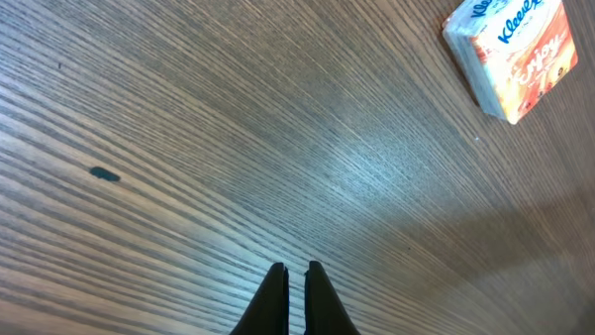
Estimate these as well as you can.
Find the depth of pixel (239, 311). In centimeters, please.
About 22.8 centimeters.
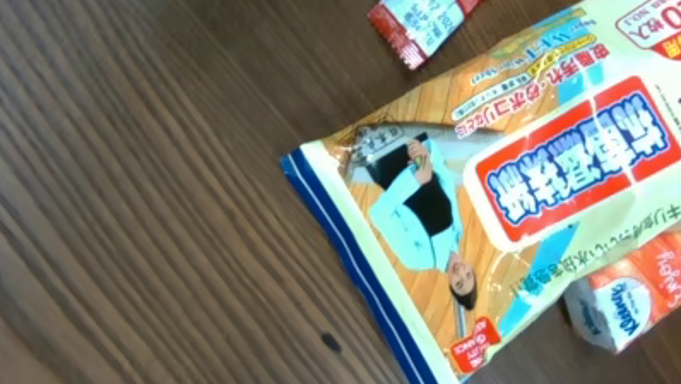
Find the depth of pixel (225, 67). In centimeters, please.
About 24.5 centimeters.
